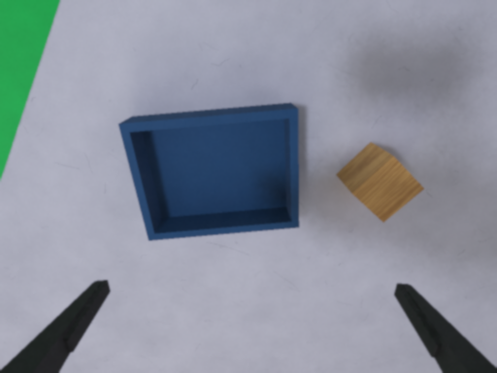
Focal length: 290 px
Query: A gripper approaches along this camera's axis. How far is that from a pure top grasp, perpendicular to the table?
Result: ~24°
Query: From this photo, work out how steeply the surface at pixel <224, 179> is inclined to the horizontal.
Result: ~0°
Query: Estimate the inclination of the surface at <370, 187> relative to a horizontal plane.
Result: ~0°
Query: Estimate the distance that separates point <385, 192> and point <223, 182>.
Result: ~0.139 metres
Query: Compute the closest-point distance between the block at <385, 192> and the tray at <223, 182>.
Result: ~0.041 metres
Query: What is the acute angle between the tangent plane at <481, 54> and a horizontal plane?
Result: ~0°
